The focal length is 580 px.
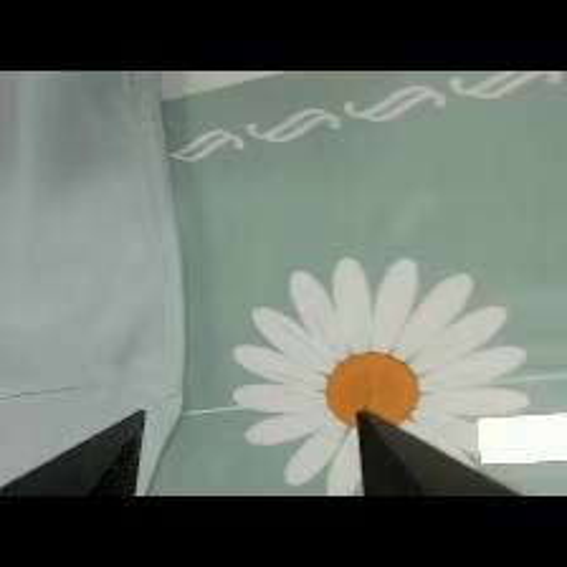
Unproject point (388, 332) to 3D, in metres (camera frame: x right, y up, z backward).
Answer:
(0.060, -0.007, -0.244)

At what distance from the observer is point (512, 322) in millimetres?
233

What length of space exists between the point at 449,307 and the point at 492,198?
4.5cm

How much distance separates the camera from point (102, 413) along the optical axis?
0.29m

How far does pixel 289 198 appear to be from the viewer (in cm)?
23.1

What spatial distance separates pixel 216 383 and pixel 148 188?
9.3 centimetres

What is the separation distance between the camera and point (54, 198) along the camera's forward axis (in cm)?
25.0

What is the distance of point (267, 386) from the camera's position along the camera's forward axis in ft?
0.87

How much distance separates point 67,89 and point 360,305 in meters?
0.15

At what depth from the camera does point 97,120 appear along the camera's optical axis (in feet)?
0.77

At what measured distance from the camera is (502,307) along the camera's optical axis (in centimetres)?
23.1

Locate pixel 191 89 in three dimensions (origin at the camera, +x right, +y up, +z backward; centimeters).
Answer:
(-2.1, 8.6, -22.2)

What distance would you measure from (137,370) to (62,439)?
62 millimetres

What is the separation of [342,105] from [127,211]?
97mm

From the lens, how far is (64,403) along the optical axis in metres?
0.29

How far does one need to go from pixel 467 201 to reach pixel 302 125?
0.07m

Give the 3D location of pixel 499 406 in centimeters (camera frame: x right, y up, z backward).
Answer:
(10.8, -3.9, -24.8)

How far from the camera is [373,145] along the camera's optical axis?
0.711 feet
